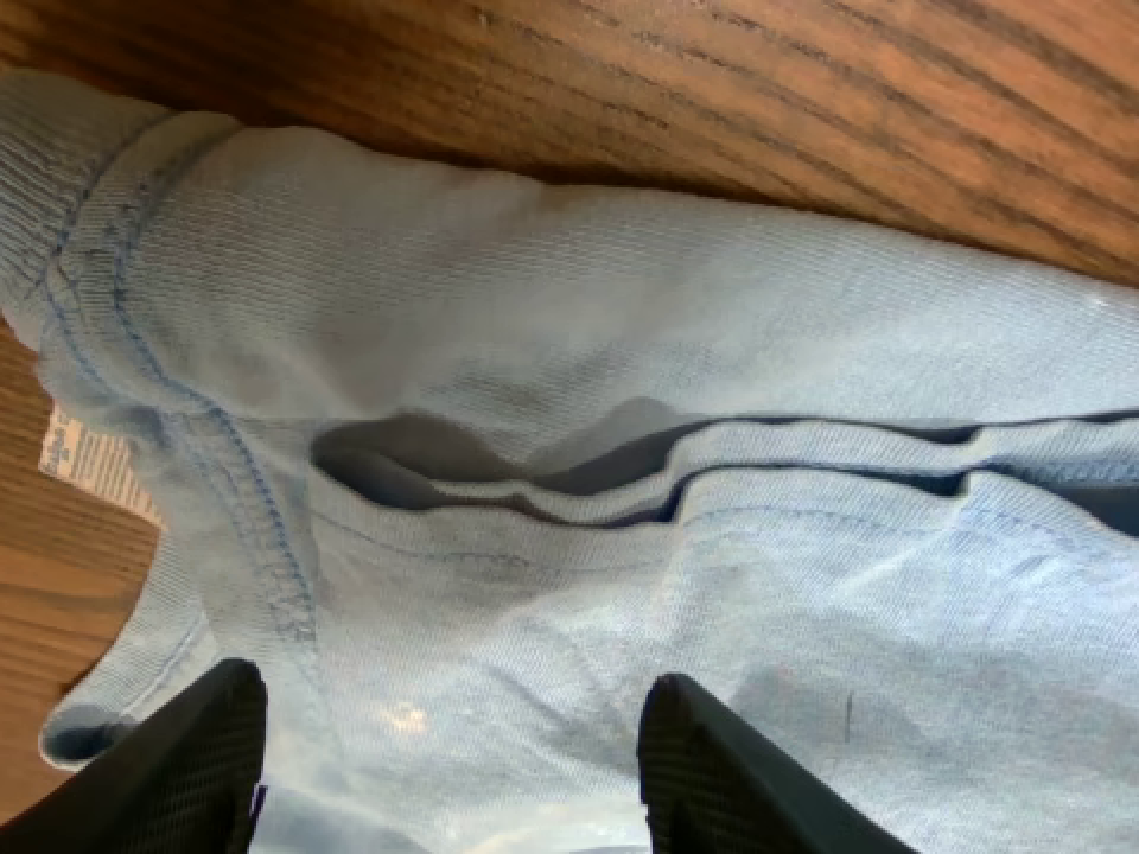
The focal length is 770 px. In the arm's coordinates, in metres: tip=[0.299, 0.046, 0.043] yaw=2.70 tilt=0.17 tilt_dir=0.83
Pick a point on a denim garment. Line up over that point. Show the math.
Denim garment: at (580, 440)
Going straight down, the gripper lands at: (467, 470)
Gap right in the image ≈ 0.019 m
Gap up in the image ≈ 0.008 m
Image right, in the arm's axes = (cos(yaw), sin(yaw)) = (cos(2.70), sin(2.70)) = (-0.904, 0.427)
Image up, in the arm's axes = (-sin(yaw), cos(yaw)) = (-0.427, -0.904)
Move = gap right × image right + gap up × image up = 0.019 × (-0.904, 0.427) + 0.008 × (-0.427, -0.904) = (-0.021, 0.001) m
Target = tip + move = (0.299, 0.046) + (-0.021, 0.001) = (0.278, 0.047) m
Length of the move = √((-0.021)² + 0.001²) = 0.021 m
Lined up already (within 0.02 m)? 0.021 ≥ 0.02, so no
